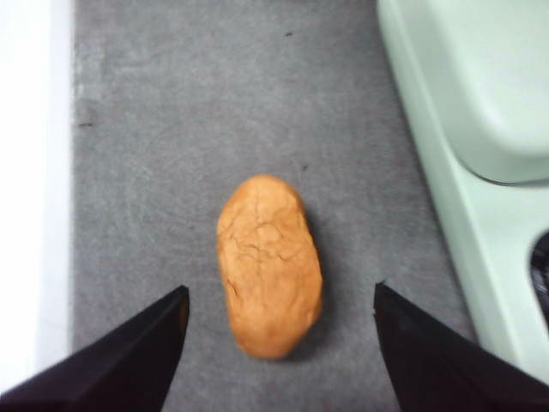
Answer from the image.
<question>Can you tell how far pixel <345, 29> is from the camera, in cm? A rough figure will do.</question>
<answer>29 centimeters</answer>
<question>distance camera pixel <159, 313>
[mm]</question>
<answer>101 millimeters</answer>
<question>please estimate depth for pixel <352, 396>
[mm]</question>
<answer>206 millimeters</answer>
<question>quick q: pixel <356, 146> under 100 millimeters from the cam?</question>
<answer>no</answer>
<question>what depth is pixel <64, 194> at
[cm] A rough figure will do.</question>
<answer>23 centimeters</answer>
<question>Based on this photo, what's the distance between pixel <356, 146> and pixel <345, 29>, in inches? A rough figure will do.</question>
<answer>4 inches</answer>
